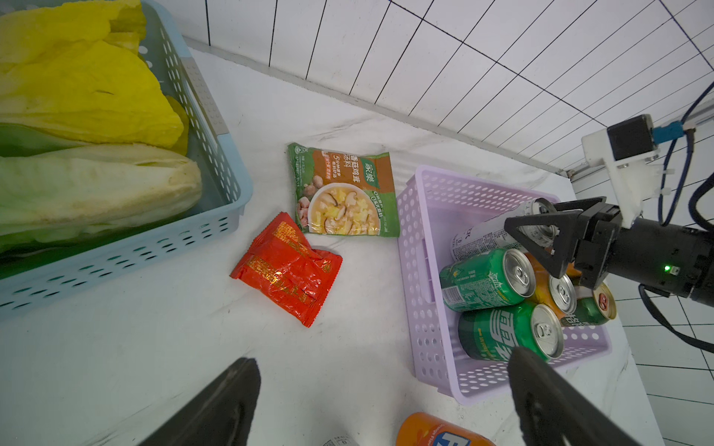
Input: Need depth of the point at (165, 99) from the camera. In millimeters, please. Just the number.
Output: 195
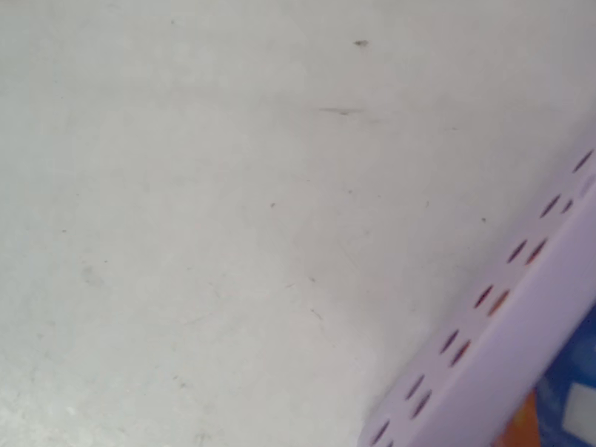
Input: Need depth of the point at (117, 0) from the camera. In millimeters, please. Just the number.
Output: 165
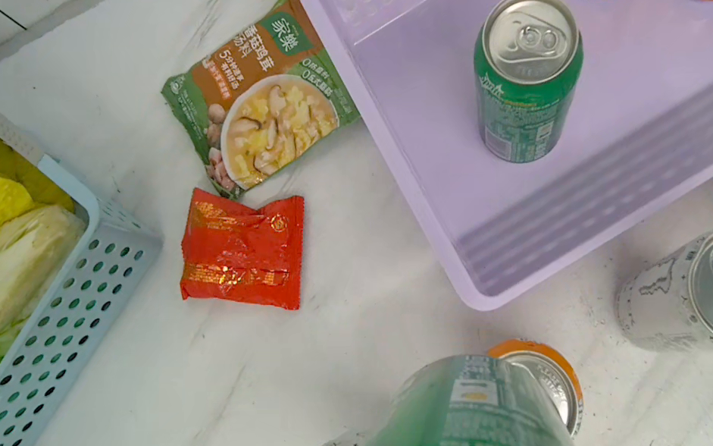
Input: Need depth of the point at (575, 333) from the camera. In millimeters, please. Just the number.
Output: 349
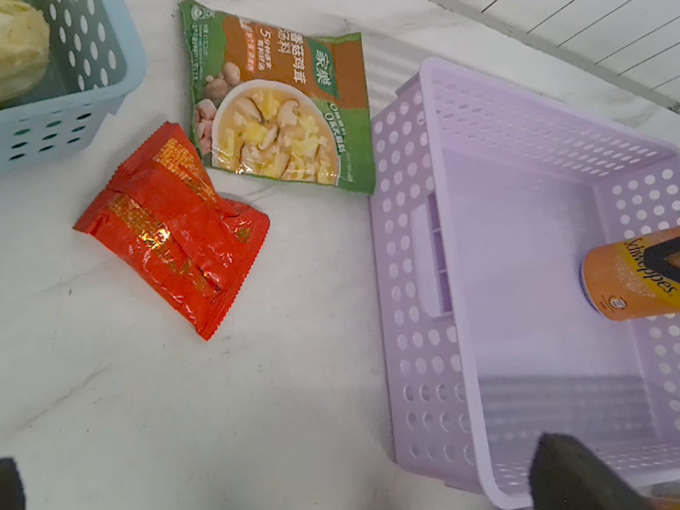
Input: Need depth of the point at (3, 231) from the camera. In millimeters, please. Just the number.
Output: 242
